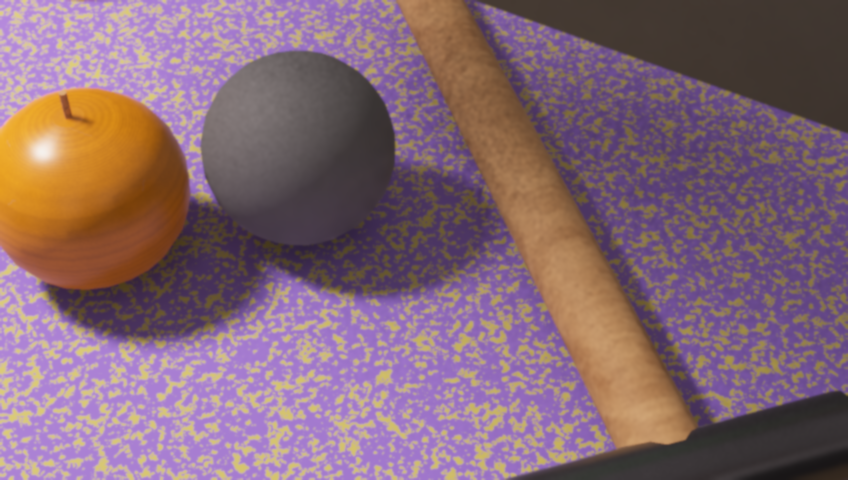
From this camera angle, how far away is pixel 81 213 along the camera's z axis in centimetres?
43.8

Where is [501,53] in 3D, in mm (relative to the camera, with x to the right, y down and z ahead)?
(32, -76, 568)

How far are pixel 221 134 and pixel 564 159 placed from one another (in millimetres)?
137

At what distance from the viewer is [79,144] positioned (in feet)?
1.446

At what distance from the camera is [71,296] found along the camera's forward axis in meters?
0.479

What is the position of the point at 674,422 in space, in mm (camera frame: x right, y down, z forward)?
(73, 53, 407)

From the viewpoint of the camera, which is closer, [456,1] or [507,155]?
[507,155]

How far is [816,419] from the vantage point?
15.99 inches

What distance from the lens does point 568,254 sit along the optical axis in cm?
45.5

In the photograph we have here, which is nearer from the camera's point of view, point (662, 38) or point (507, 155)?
point (507, 155)

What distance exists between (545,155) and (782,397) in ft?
0.384

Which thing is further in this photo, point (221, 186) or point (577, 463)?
point (221, 186)

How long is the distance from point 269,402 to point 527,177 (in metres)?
0.117

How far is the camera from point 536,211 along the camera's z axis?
470 mm

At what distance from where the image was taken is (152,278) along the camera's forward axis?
1.589 ft

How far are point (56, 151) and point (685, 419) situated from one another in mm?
210

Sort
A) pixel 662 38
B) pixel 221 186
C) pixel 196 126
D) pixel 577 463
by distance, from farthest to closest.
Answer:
pixel 662 38
pixel 196 126
pixel 221 186
pixel 577 463

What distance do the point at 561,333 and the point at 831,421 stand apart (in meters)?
0.088

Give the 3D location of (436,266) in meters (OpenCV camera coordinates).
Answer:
(0.004, 0.009, 0.487)

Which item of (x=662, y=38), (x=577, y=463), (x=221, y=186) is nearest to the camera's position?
(x=577, y=463)

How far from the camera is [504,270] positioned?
48.5 cm

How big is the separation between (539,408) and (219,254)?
12.8cm

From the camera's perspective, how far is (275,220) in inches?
18.08
